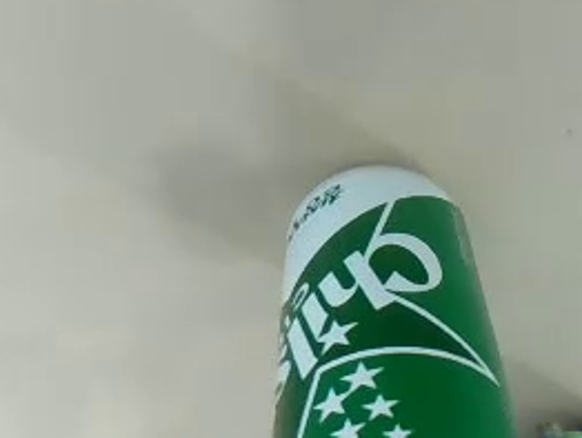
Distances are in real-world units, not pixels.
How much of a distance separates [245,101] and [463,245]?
0.242ft

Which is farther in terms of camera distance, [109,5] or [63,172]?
[63,172]

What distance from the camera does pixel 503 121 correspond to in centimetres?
21.6

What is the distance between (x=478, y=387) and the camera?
0.437ft

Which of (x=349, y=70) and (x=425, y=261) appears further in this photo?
(x=349, y=70)

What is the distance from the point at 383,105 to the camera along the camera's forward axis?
0.712 ft

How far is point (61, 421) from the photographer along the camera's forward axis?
28.5cm

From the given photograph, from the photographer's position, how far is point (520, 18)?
202mm

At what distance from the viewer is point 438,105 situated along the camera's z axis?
0.708 ft

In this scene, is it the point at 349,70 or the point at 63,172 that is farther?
the point at 63,172

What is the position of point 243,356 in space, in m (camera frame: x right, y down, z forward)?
(-0.016, 0.045, 0.264)

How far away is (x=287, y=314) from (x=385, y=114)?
0.073m

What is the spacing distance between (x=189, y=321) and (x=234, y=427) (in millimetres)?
49

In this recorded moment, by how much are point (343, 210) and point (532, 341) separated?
4.00 inches

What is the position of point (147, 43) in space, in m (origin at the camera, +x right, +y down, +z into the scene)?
(-0.039, -0.047, 0.212)

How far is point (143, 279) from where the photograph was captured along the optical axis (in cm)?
25.0

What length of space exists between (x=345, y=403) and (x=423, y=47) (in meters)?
0.112

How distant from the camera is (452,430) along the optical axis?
12.2cm

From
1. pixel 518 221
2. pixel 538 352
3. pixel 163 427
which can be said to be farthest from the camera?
pixel 163 427

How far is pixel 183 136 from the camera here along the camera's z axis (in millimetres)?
225

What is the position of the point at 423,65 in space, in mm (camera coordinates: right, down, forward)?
(35, -41, 210)

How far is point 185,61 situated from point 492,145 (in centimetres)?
8.8

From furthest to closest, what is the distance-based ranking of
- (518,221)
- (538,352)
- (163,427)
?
(163,427), (538,352), (518,221)
